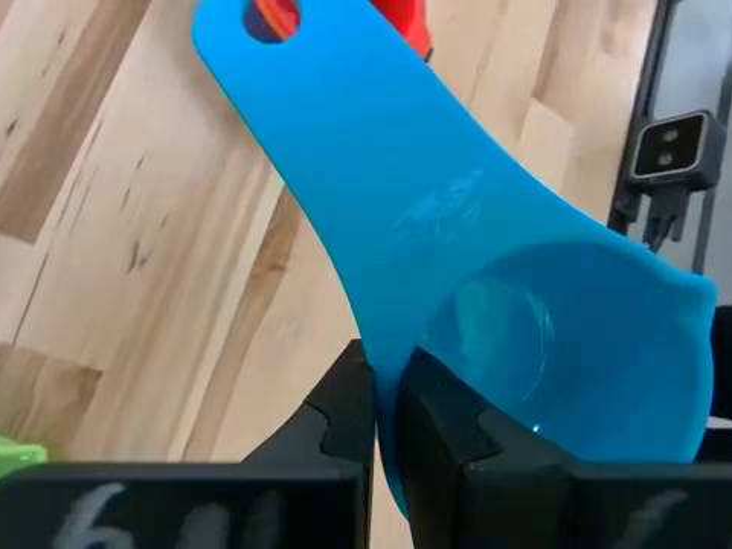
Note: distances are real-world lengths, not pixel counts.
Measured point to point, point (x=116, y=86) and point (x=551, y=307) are 20 cm apart.
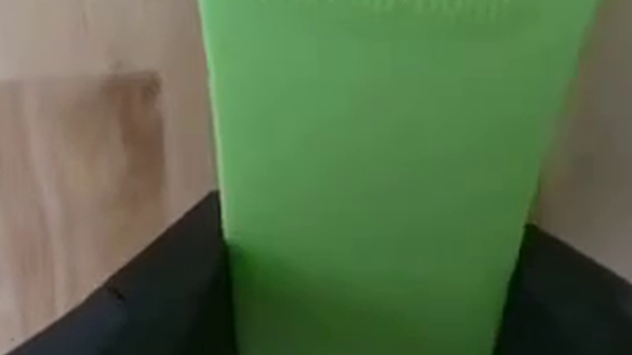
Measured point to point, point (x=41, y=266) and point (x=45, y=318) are 1 cm apart.
